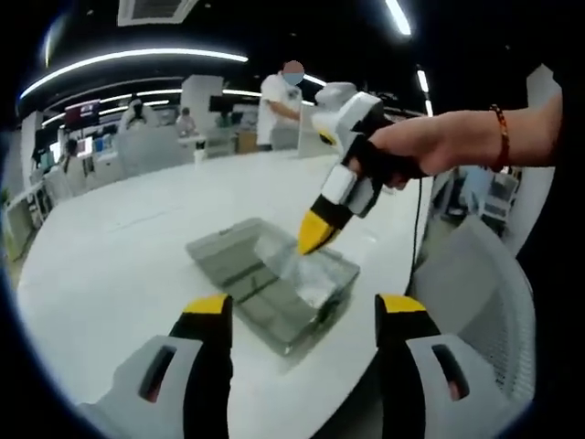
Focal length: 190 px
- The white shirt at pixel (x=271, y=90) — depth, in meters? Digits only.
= 1.388
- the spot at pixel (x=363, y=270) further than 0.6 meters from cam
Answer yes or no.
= no
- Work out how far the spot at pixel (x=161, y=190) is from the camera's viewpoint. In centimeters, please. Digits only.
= 59.5
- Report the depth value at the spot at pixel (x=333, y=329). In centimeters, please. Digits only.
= 22.0
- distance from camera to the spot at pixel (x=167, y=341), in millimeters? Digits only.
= 52
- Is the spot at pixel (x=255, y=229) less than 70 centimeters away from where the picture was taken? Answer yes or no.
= yes
